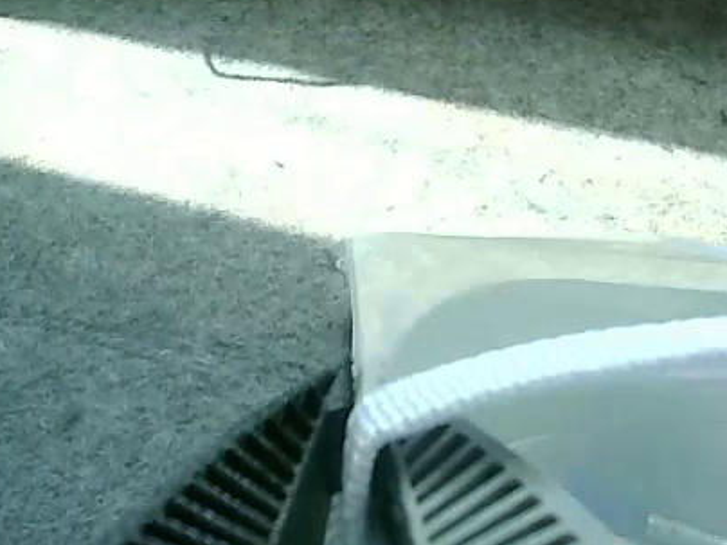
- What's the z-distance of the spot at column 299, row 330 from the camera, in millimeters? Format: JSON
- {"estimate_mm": 314}
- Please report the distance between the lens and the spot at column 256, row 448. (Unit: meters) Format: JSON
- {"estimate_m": 0.114}
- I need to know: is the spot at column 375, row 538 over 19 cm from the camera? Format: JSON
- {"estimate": false}
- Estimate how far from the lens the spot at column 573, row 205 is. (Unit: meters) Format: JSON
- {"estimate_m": 0.343}
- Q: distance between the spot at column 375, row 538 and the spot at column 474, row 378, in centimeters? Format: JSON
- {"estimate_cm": 2.7}
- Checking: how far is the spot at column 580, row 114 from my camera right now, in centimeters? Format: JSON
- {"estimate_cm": 36.5}
